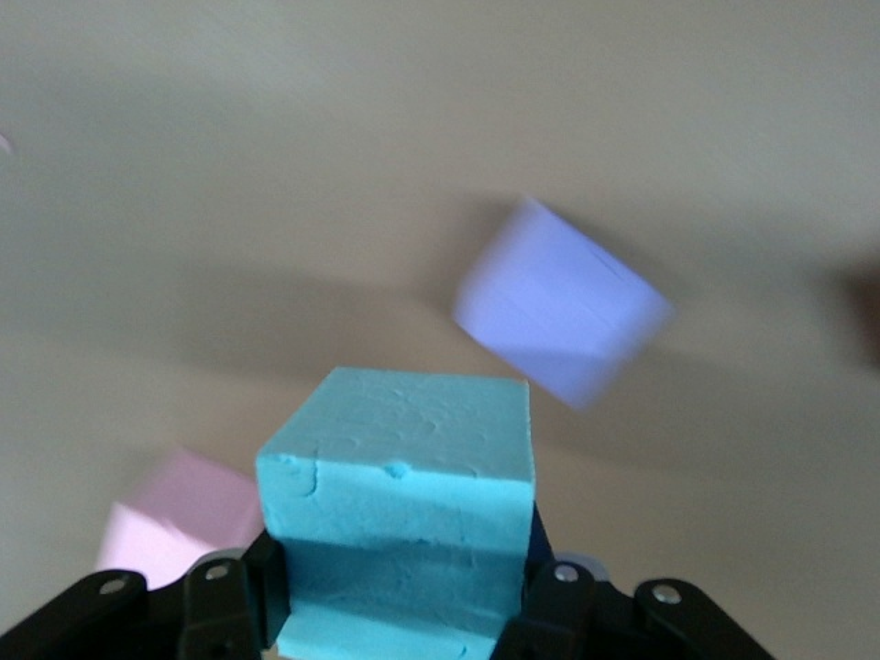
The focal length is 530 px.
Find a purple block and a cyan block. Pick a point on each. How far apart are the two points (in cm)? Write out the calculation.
Purple block: at (547, 301), depth ≈ 20.4 cm
Cyan block: at (395, 481), depth ≈ 11.5 cm
Offset across the image ≈ 6.7 cm
Depth offset = 20.4 − 11.5 = 8.9 cm
Distance = √(offset across the image² + depth offset²) = √(6.7² + 8.9²) = 11.1 cm
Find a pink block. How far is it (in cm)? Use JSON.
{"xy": [194, 509], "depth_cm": 29.6}
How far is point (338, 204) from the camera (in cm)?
26.9
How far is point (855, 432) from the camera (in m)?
0.284
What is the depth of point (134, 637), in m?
0.101
